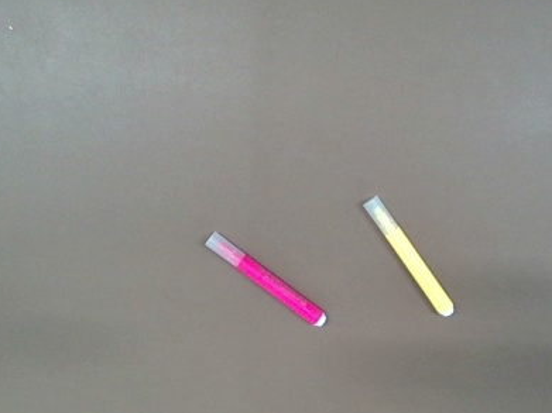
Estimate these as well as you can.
the point at (428, 55) camera range: 0.481 metres
estimated depth of the point at (82, 324): 0.529 metres
straight-line distance the point at (428, 55) to the point at (257, 267): 0.242 metres
camera-to-point at (549, 41) distance: 0.473 metres
dist the point at (34, 28) to the point at (549, 41): 0.448 metres
measured depth of the point at (34, 28): 0.501 metres
